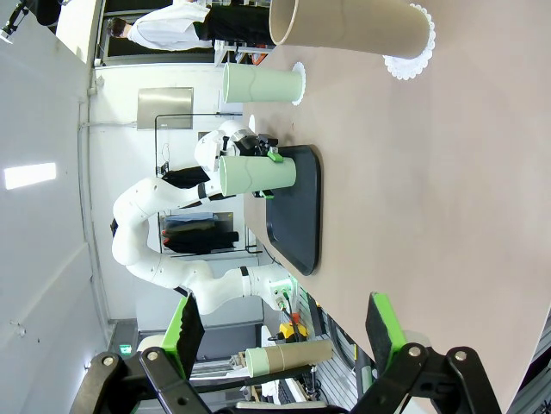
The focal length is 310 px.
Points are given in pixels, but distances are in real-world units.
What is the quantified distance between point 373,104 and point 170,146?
164.97 inches

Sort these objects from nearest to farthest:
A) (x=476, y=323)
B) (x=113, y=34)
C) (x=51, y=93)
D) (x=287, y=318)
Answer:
(x=476, y=323) < (x=287, y=318) < (x=113, y=34) < (x=51, y=93)

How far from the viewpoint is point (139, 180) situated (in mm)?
4131

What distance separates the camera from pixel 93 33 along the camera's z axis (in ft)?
11.048

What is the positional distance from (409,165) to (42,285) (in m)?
3.215

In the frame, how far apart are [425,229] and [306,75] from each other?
0.421 metres

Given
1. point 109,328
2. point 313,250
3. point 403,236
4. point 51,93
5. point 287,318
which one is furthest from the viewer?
point 109,328

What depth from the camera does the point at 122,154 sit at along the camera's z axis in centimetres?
401.0

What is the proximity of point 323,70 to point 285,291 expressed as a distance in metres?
0.809

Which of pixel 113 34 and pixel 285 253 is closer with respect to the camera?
pixel 285 253

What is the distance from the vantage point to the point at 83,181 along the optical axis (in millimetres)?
3663

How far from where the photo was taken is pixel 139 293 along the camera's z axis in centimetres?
437.9

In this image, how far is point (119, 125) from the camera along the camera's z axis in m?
3.921

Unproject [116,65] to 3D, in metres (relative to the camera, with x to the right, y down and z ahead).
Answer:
(-2.326, -2.204, 3.758)

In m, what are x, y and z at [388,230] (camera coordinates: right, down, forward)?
(0.144, 0.018, 0.383)

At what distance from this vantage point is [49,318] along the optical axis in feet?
7.761

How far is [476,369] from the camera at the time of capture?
8.2cm

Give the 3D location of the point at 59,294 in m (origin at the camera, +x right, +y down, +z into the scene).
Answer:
(-2.320, 0.832, 2.708)

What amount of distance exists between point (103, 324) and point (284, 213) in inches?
181.74

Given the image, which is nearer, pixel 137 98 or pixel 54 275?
pixel 54 275

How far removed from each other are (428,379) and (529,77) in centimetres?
24.0

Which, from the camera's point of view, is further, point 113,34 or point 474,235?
point 113,34

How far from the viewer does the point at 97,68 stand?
11.977ft
